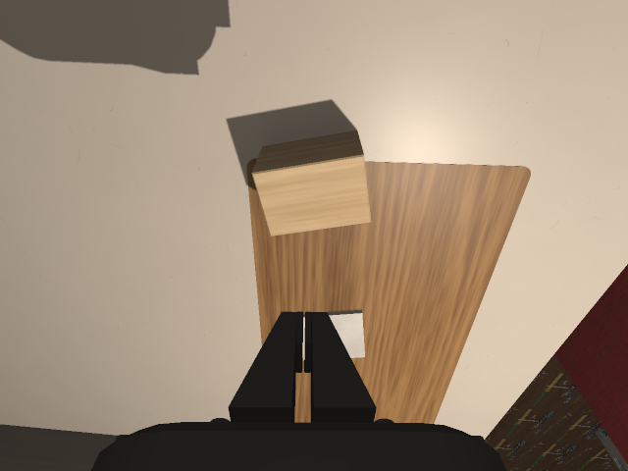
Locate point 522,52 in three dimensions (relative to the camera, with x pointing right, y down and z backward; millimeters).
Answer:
(123, -108, -208)

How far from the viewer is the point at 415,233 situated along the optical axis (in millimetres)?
279

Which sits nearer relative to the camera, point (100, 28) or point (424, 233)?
point (100, 28)

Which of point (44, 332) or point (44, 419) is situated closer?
point (44, 332)

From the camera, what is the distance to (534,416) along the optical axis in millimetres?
1916

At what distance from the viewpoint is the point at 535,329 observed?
1.104 feet

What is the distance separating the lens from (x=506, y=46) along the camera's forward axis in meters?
0.21

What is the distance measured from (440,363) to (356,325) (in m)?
0.11

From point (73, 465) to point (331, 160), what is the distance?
799 millimetres

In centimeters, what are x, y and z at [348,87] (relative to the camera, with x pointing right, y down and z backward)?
(2.2, -9.2, -22.1)

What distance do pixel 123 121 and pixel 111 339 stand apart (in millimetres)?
231

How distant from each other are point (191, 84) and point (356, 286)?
0.659ft

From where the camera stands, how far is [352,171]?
0.20 meters

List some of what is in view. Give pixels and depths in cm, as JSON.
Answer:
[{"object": "block", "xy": [313, 183], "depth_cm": 20.6}]

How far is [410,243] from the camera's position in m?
0.28

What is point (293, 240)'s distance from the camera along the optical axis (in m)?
0.28

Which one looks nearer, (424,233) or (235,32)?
(235,32)

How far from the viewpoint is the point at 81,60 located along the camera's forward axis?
0.706 ft
